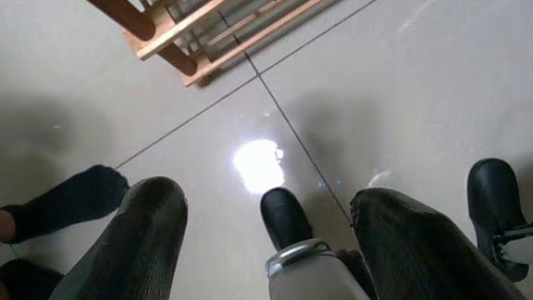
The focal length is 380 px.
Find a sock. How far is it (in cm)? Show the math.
Location: (92, 193)
Edges: (56, 187), (72, 223)
Size in pixels = √((72 - 56)² + (223 - 187)²) = 39 px
Real size ≈ 7.3 cm
Depth = focal length × real size / size in pixels = 380 × 7.3 / 39 = 71.1 cm
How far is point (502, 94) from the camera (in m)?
0.608
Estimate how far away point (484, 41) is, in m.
0.607
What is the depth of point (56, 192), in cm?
69.3
